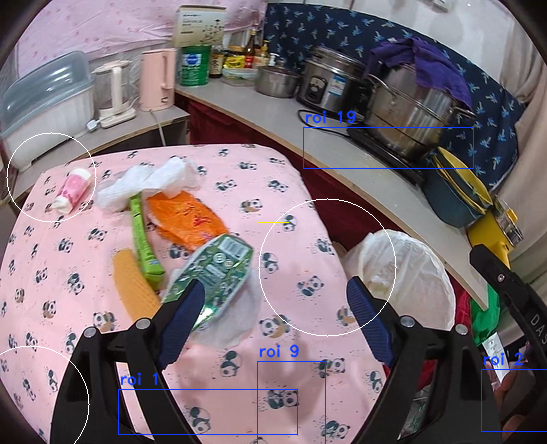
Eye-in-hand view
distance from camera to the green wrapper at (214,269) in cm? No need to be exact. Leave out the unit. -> 22
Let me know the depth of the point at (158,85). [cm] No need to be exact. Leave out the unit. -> 55
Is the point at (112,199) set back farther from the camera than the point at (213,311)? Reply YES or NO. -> YES
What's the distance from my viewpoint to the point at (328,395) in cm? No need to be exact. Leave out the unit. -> 18
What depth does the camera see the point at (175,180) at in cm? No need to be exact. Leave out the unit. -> 26
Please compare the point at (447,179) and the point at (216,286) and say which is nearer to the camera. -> point at (216,286)
